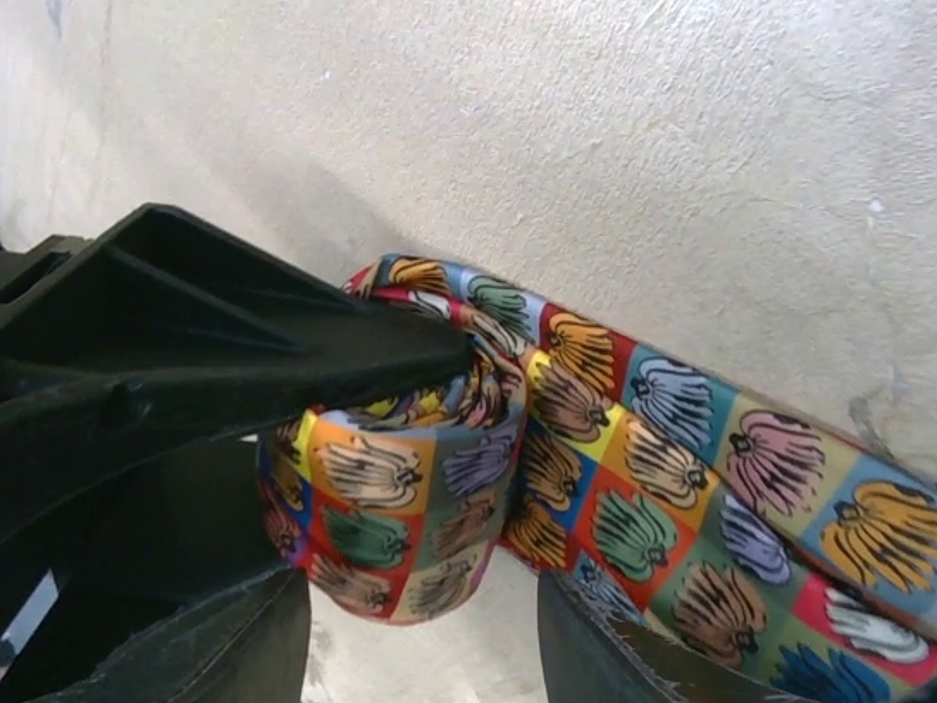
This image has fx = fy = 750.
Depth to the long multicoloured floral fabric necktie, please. Approximately 0.161 m
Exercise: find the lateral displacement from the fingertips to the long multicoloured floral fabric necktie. Right by 0.036 m
